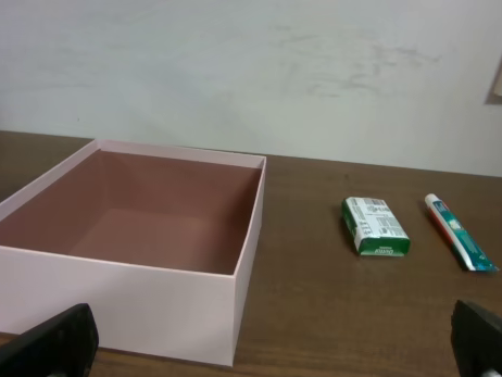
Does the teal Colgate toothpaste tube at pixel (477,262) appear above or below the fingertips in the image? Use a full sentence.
In the image, the teal Colgate toothpaste tube at pixel (477,262) is above the fingertips.
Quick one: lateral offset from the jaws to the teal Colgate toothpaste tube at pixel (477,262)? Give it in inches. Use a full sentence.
Relative to the jaws, the side-to-side position of the teal Colgate toothpaste tube at pixel (477,262) is 9.2 inches to the right.
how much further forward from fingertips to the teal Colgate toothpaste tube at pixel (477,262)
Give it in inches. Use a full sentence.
In the pointing direction, the distance still to close between the jaws and the teal Colgate toothpaste tube at pixel (477,262) is 9.8 inches.
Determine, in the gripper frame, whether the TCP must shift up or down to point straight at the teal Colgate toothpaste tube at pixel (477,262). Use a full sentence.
To aim directly at the teal Colgate toothpaste tube at pixel (477,262), the end effector must shift, in its own frame, down.
